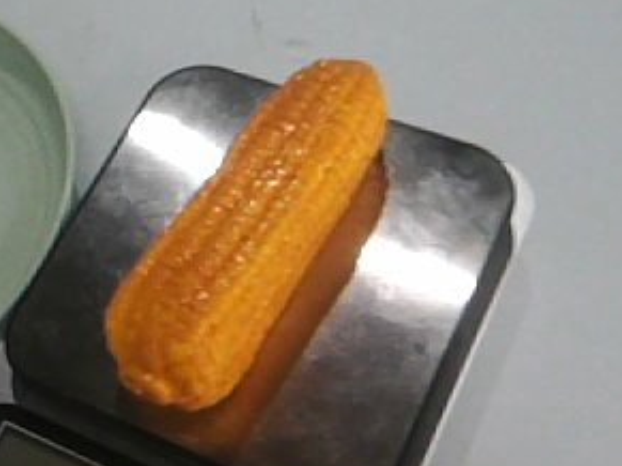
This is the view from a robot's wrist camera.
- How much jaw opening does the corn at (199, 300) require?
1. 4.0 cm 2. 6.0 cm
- 1. 4.0 cm
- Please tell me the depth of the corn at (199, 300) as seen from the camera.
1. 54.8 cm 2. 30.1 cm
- 2. 30.1 cm
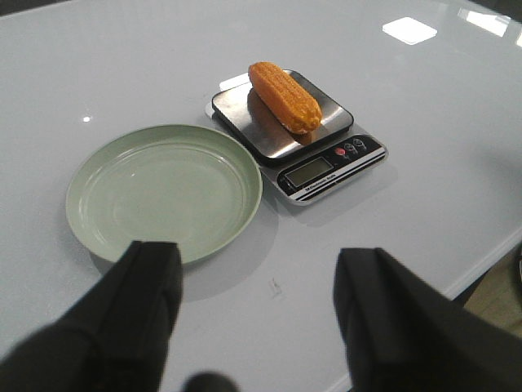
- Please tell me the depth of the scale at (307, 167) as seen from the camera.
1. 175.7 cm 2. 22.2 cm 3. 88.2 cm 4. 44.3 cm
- 4. 44.3 cm
